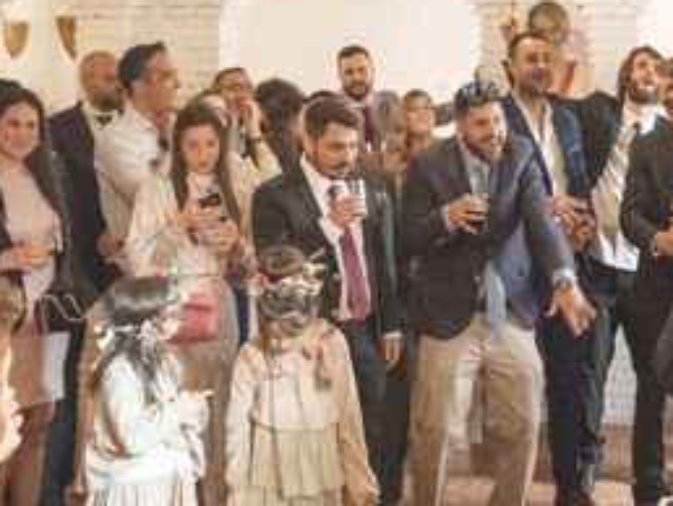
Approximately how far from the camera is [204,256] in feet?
18.0

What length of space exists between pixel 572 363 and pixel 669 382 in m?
3.17

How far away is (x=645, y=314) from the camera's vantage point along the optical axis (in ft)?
20.1

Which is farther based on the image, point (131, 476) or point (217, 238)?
point (217, 238)

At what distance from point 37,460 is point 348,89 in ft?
11.5

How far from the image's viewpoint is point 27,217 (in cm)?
558

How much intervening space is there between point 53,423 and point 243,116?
203 cm

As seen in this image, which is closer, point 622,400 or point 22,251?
point 22,251

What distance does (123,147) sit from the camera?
6557mm

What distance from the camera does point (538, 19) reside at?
875 cm

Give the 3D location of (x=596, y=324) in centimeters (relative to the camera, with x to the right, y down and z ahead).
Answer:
(97, 27, 630)

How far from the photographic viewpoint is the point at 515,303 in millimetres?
5666

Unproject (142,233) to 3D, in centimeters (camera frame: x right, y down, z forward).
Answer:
(-63, -6, 558)

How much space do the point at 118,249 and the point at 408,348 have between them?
1146 mm

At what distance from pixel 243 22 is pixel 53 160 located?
8.50m

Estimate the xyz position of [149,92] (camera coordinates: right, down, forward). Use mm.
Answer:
(-707, -610, 6588)

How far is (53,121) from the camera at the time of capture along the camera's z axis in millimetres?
6801

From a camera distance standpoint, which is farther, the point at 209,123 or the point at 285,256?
the point at 209,123

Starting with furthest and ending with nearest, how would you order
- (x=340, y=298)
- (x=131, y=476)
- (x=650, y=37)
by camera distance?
(x=650, y=37), (x=340, y=298), (x=131, y=476)

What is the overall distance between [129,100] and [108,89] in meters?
1.48

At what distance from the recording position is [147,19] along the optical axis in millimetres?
10474

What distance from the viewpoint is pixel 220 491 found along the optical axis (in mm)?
5747

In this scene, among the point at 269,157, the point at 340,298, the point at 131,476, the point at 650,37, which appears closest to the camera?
the point at 131,476
